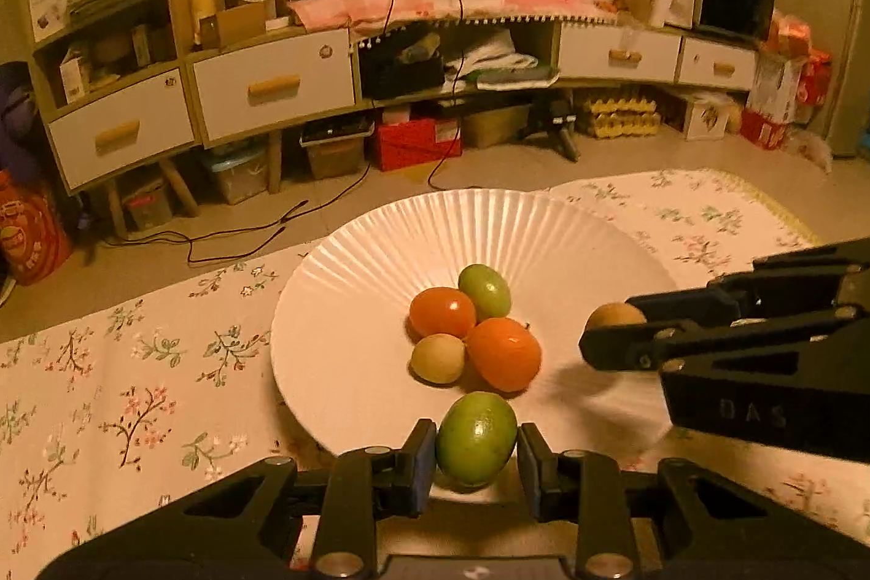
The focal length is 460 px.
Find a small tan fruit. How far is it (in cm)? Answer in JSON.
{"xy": [438, 358], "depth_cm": 21.8}
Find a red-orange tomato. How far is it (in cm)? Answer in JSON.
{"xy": [442, 312], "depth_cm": 23.3}
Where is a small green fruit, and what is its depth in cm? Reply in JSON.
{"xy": [485, 291], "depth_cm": 24.8}
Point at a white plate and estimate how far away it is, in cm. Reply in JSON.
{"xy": [342, 300], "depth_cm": 24.2}
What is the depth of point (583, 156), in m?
1.218
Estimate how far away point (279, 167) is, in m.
1.025
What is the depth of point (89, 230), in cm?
90.0
